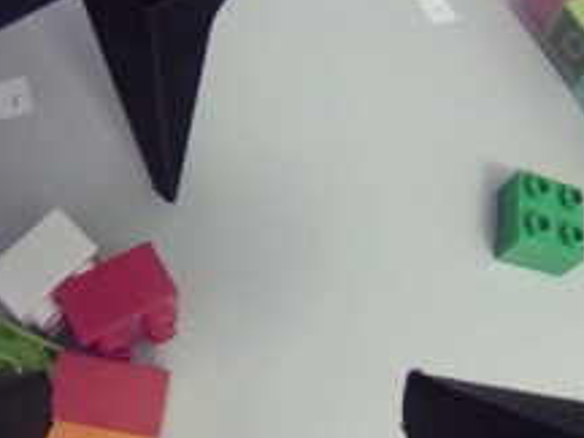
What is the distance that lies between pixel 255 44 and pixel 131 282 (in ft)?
0.418

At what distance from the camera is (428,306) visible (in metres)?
0.218

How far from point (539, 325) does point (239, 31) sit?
173mm

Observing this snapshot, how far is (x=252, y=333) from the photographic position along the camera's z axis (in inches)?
7.99

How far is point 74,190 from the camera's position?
0.697ft

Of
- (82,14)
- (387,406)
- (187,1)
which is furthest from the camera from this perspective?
(82,14)

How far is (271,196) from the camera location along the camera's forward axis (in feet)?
0.739

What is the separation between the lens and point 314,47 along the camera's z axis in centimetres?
25.8

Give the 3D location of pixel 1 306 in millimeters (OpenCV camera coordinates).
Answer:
(-98, 30, 190)

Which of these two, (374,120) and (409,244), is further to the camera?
(374,120)

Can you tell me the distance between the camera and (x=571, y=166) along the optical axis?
258mm

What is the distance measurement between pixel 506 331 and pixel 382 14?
151 mm

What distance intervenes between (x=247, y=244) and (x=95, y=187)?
5.9cm

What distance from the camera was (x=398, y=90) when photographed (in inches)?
10.08

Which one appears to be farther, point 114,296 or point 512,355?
point 512,355

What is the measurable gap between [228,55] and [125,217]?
83mm

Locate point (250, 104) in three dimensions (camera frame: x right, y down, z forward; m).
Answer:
(-0.016, -0.045, 0.240)

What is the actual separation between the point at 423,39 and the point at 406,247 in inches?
4.15

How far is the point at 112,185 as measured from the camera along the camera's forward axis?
0.216 metres

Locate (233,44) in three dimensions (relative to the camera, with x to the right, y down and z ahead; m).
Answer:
(-0.024, -0.074, 0.251)

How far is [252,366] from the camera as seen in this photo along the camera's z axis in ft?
0.651

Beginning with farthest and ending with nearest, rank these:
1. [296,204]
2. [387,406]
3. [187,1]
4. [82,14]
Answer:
[82,14] > [296,204] > [387,406] > [187,1]
